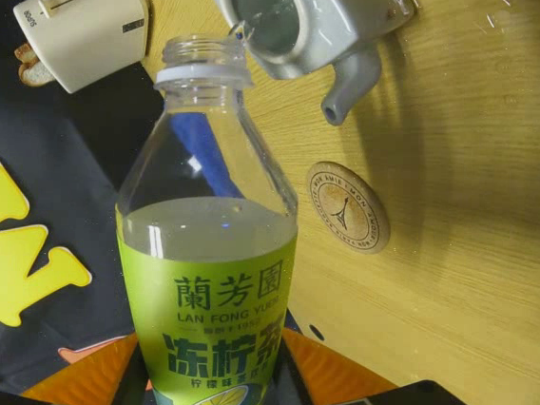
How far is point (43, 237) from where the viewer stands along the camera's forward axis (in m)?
0.447

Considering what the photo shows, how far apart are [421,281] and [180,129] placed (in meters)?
0.227

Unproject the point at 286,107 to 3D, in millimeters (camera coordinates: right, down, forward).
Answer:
(17, -90, 246)

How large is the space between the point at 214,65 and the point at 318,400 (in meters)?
0.121

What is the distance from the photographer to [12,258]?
424 mm

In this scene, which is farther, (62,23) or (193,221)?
(62,23)

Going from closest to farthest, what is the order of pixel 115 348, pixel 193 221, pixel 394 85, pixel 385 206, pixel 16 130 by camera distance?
1. pixel 193 221
2. pixel 115 348
3. pixel 394 85
4. pixel 385 206
5. pixel 16 130

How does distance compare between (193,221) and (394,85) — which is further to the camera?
(394,85)

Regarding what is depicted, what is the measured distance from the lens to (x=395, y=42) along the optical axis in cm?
11.9

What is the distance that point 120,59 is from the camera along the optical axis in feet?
1.224

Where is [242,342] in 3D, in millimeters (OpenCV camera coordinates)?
(-7, 51, 87)

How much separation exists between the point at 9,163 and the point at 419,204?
606mm

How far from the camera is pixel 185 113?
83 mm

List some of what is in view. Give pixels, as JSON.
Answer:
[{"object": "clear water bottle", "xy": [205, 241]}, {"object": "white teapot", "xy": [305, 3]}, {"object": "round cork coaster", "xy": [348, 207]}]

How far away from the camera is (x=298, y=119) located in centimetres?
24.2

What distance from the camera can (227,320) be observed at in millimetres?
82

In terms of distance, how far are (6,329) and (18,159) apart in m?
0.461

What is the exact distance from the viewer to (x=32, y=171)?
41.8 centimetres
